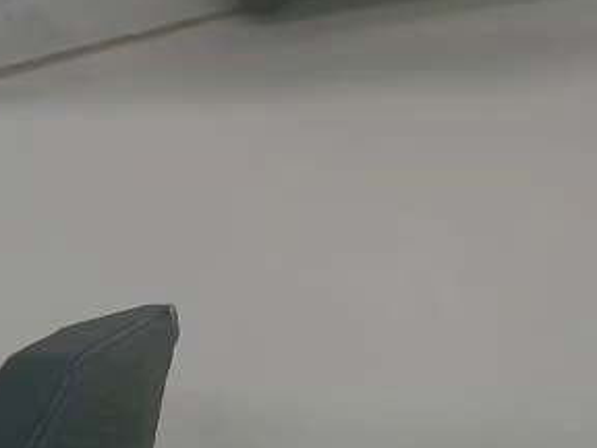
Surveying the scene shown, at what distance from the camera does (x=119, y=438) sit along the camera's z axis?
83mm

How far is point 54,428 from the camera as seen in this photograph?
6.9cm

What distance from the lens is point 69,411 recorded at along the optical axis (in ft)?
0.237

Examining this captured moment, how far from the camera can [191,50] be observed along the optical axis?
0.285 metres

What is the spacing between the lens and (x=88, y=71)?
0.918 ft

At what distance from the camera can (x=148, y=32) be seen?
29.2cm
